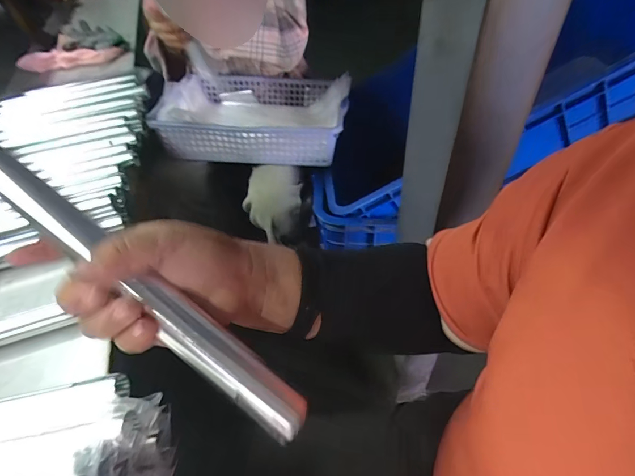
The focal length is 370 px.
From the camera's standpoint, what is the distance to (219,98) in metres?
0.873

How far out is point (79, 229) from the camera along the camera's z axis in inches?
8.98

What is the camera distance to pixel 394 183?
2.040 ft

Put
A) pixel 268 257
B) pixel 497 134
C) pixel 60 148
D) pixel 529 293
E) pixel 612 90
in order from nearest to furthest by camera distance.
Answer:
pixel 529 293 < pixel 268 257 < pixel 497 134 < pixel 612 90 < pixel 60 148

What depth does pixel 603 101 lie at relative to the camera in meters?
0.533

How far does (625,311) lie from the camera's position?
0.571 ft

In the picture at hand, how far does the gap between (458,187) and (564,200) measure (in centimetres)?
15.1

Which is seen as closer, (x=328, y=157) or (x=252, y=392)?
(x=252, y=392)

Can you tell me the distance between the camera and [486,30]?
24.5 centimetres

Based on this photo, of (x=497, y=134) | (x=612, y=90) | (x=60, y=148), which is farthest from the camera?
(x=60, y=148)

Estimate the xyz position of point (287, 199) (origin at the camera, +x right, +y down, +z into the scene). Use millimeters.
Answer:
(-58, -73, 718)

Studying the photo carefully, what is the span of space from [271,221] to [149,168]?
24.9 centimetres

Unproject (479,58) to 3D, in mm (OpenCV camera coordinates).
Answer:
(113, -125, 260)

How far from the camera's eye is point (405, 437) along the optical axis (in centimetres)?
44.7

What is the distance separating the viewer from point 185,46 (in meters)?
0.726

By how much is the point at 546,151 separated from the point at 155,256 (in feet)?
1.967

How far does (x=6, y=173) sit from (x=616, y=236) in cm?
33.5

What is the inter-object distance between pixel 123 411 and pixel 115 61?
0.909 meters

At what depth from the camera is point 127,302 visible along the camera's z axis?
0.717 feet

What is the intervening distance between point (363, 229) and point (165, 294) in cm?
48.8

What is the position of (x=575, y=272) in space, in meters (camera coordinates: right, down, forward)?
(0.136, 0.018, 0.198)

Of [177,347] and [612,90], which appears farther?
[612,90]

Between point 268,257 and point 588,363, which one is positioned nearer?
point 588,363
